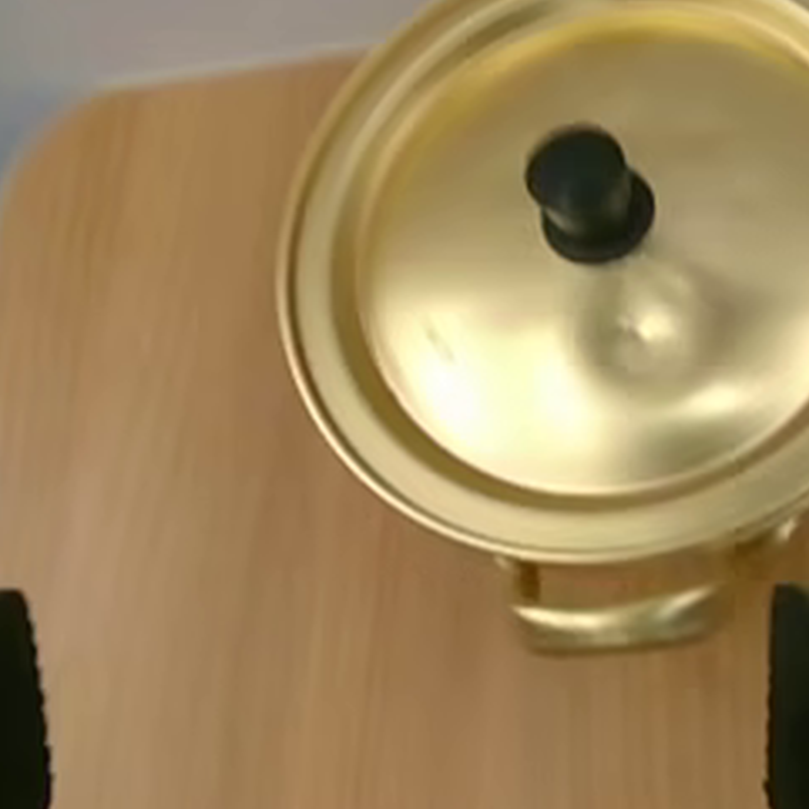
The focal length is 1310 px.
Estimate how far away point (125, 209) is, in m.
0.47
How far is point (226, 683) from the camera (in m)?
0.39
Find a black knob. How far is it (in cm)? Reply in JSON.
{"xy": [589, 189], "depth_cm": 29.5}
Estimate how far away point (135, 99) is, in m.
0.49
